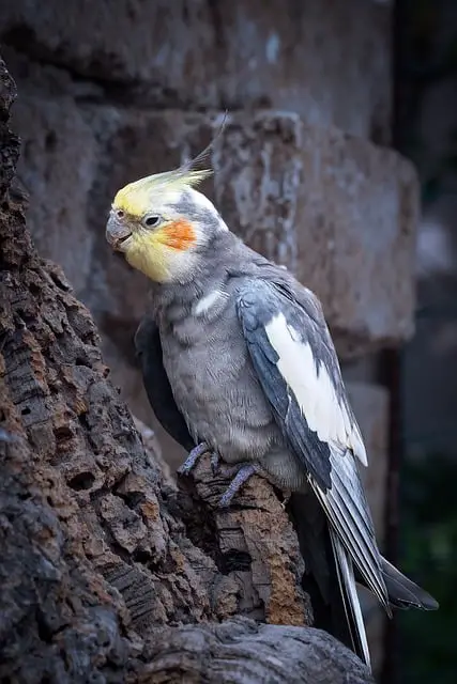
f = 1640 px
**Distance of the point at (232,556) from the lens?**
around 78.0 centimeters

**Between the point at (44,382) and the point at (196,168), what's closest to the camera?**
the point at (44,382)

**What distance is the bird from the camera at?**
around 83.5 centimeters

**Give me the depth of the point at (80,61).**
around 91.7 centimeters

